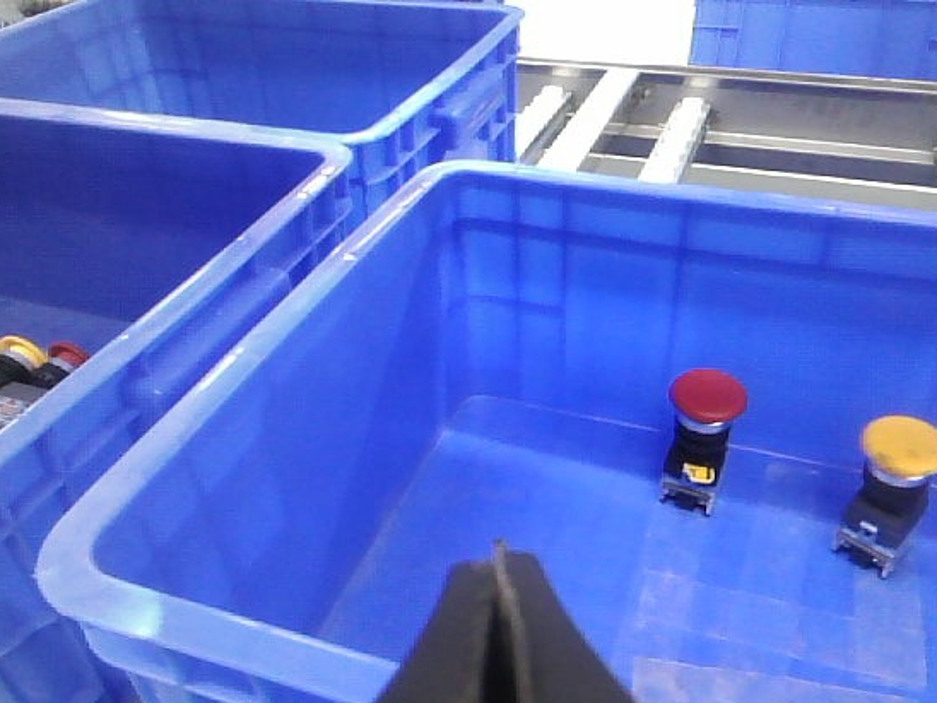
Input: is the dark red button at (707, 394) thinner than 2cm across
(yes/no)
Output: no
